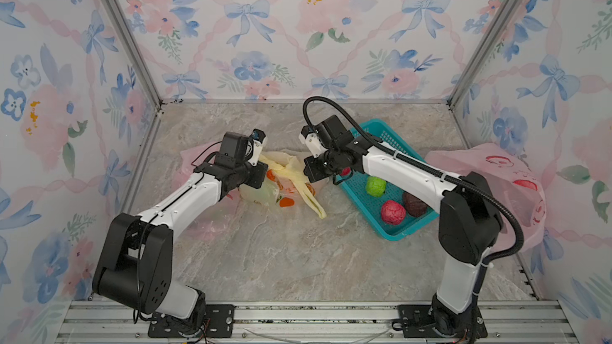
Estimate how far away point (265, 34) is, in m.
1.05
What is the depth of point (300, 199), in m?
0.90
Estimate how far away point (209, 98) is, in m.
1.27
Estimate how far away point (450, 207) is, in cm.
47.8
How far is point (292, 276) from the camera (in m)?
0.83
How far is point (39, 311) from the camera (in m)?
0.69
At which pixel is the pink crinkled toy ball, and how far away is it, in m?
(392, 212), 0.876 m
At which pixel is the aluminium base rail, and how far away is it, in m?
(358, 328), 0.755 m
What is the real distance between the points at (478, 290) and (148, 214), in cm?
62.2
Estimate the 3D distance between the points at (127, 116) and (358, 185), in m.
0.81
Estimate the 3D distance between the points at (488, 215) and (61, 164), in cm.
90.1
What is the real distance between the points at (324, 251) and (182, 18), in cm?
84.3
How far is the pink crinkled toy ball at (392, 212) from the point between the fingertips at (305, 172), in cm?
27.0
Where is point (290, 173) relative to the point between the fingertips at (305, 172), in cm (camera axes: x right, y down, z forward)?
-4.5, 0.0, -1.2
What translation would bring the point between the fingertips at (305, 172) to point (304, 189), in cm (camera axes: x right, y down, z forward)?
-0.3, 4.7, -0.9
